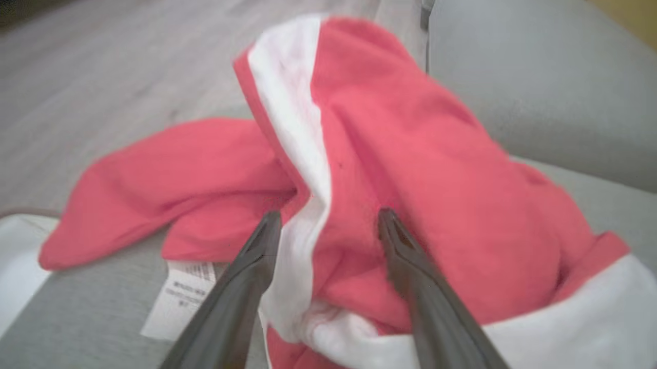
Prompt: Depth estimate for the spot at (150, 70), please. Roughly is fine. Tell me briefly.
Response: 0.92 m.

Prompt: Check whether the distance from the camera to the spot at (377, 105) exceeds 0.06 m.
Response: Yes

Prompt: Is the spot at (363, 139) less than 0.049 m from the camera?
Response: No

